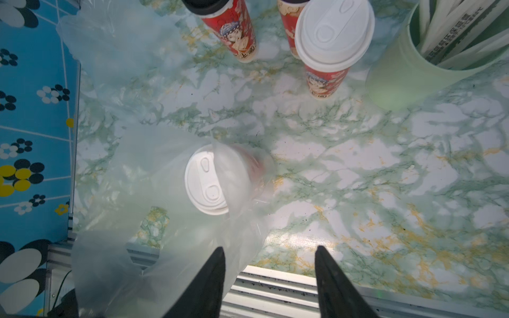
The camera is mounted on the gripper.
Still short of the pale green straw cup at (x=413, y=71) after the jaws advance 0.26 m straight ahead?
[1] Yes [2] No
2
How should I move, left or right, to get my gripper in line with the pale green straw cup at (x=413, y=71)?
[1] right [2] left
1
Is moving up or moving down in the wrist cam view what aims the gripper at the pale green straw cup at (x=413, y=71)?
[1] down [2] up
2
